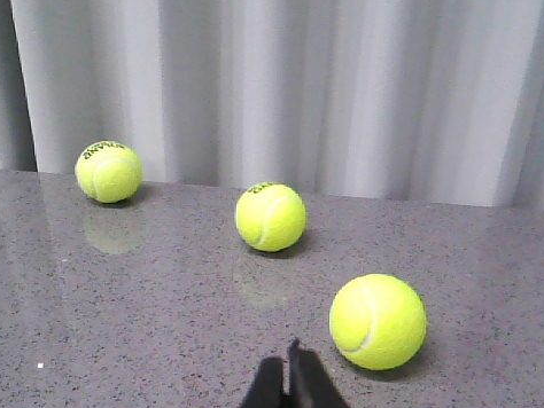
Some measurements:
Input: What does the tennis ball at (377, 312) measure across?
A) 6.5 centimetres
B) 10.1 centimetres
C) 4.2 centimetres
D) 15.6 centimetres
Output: A)
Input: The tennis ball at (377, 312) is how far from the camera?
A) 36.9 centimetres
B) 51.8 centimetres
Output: A)
